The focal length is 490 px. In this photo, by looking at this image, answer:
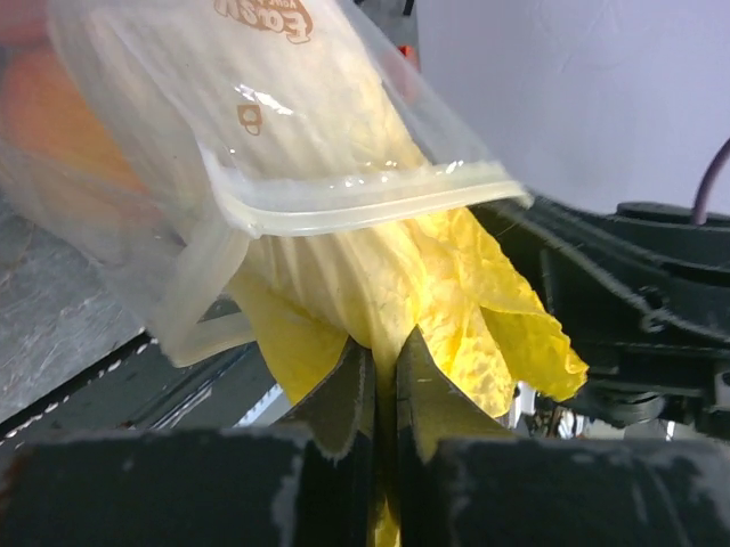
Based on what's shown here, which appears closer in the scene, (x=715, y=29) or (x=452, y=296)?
(x=452, y=296)

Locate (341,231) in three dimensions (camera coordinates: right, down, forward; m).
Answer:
(-0.005, -0.009, 0.111)

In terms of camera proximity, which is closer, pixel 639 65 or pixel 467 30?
pixel 639 65

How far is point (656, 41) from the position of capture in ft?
1.885

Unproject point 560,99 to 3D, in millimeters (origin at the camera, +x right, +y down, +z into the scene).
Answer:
(265, -236, 651)

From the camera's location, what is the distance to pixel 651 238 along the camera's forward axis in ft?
0.615

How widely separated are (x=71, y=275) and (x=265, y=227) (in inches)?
9.32

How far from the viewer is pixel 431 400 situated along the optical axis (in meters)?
0.088

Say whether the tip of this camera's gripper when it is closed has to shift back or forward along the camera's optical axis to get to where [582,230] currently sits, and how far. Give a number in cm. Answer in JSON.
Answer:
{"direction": "forward", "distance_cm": 2.8}

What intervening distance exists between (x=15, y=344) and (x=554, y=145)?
65.1 cm

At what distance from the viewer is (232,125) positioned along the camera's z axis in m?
0.113

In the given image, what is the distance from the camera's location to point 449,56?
2.252ft

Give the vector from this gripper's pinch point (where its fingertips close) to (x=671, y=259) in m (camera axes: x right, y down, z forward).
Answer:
(0.112, -0.025, 0.035)

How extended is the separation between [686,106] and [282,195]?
0.665m

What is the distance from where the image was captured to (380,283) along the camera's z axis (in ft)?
0.368

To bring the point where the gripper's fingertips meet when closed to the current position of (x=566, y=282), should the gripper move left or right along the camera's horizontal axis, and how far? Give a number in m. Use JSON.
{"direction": "right", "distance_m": 0.072}

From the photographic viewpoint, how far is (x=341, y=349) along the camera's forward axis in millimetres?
124

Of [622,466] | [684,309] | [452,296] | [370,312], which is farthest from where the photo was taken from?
[684,309]

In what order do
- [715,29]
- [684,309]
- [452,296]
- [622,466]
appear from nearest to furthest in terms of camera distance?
[622,466]
[452,296]
[684,309]
[715,29]

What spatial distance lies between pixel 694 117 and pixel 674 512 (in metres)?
0.718

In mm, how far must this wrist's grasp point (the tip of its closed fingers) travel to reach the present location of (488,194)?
54

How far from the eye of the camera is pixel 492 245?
0.150m

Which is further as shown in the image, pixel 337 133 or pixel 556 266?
pixel 556 266

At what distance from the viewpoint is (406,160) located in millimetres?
127

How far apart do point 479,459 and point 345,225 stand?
3.18 inches

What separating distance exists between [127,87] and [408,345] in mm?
87

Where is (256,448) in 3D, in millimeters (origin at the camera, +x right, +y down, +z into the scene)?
(-7, 12, 34)
